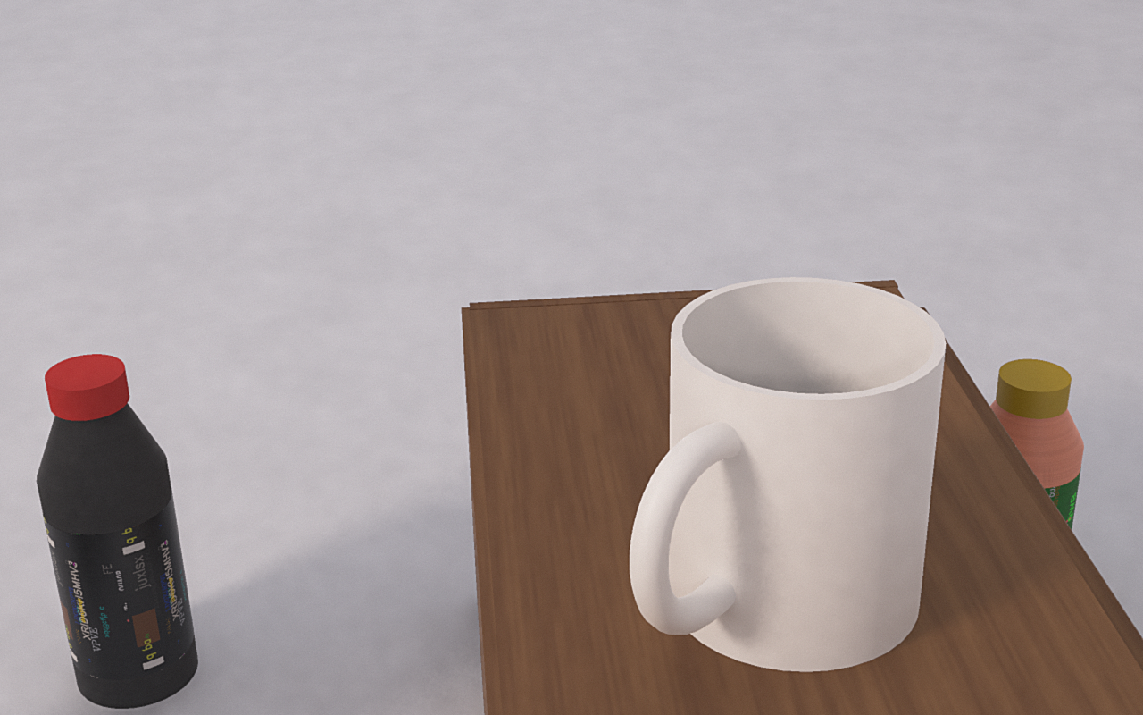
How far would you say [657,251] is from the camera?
106.5cm

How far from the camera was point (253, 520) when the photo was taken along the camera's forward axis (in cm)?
78.5

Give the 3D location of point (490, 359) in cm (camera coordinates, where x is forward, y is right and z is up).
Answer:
(61.6, -3.1, -0.1)

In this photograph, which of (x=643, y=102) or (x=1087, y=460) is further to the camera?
(x=643, y=102)

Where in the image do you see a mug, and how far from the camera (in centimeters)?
(793, 474), 41.7 centimeters

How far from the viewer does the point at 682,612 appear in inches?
16.65

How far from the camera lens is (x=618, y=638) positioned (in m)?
0.461

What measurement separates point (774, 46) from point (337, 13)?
44.2 cm

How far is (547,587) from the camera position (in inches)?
19.03

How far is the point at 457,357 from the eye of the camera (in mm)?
935

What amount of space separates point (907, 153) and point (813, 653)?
834 millimetres

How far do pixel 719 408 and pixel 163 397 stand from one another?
0.548 meters

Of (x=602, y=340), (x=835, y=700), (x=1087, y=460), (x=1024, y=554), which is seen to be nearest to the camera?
(x=835, y=700)

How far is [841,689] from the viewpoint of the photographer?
43.9 centimetres

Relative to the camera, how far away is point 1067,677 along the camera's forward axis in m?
0.442

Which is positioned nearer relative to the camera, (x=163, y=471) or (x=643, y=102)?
(x=163, y=471)

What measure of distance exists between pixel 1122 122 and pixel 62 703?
947 mm

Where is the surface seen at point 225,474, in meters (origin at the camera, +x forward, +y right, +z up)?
(0.824, -0.177, -0.060)
